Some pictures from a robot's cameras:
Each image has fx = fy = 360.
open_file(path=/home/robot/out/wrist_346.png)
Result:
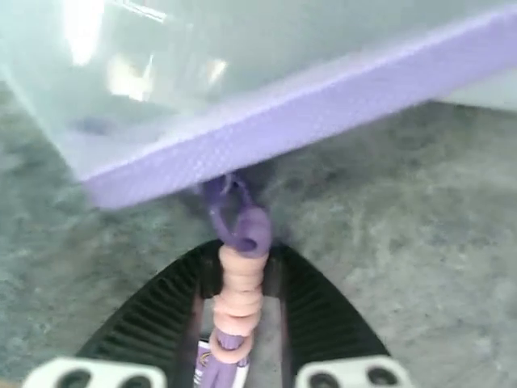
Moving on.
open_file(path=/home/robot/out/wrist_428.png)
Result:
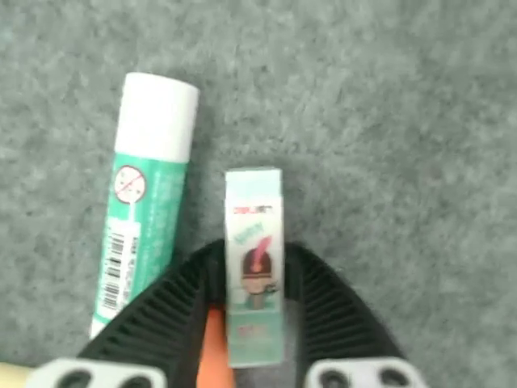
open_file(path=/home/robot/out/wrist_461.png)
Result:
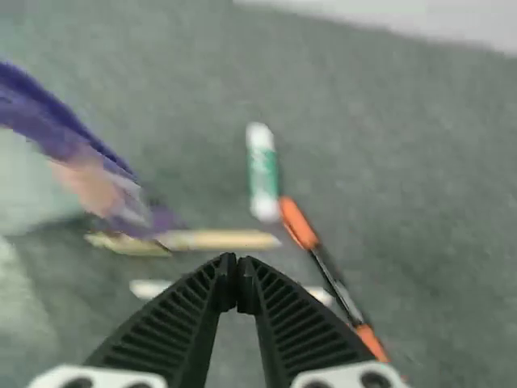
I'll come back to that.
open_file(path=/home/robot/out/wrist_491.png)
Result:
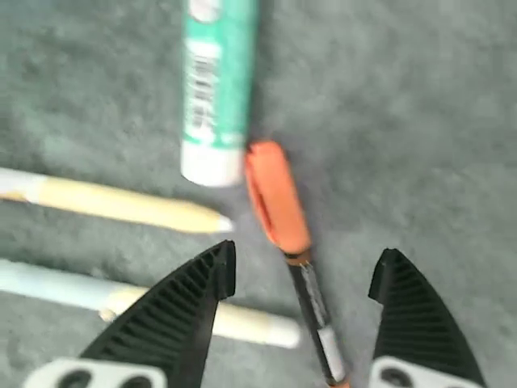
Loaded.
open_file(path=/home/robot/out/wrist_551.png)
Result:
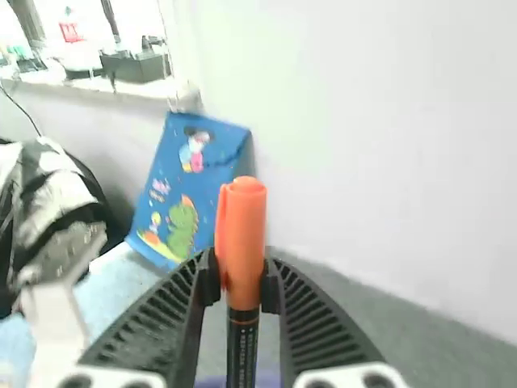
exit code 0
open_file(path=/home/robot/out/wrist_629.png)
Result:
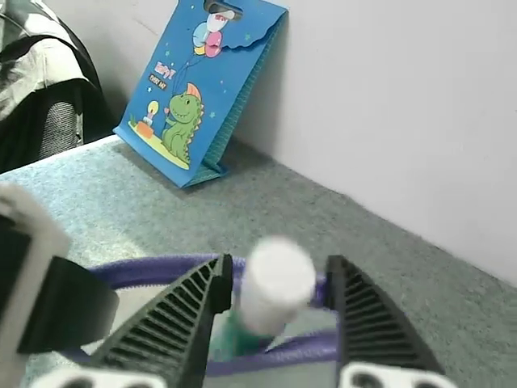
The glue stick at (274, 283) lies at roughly 0.111 m from the camera.
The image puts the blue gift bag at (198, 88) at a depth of 0.502 m.
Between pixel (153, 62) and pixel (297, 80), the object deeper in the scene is pixel (153, 62).
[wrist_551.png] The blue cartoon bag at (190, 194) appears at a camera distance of 0.620 m.
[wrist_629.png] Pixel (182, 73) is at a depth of 0.520 m.
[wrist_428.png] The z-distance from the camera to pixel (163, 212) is 0.097 m.
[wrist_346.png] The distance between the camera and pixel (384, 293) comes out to 0.129 m.
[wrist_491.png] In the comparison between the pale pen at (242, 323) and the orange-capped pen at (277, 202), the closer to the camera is the orange-capped pen.
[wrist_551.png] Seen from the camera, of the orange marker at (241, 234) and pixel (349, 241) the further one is pixel (349, 241).
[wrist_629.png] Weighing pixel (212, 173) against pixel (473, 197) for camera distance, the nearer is pixel (473, 197).
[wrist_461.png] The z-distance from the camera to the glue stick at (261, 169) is 0.300 m.
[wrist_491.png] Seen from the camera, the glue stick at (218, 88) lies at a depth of 0.109 m.
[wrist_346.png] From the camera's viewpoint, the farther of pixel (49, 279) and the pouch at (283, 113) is pixel (49, 279).
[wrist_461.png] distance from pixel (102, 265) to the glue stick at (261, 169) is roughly 0.144 m
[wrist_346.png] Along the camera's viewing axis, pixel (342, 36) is 0.087 m out.
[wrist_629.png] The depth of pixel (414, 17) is 0.359 m.
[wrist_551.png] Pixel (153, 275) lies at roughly 0.629 m from the camera.
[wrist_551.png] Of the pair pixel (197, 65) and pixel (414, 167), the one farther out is pixel (197, 65).
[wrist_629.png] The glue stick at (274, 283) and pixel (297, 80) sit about 0.413 m from each other.
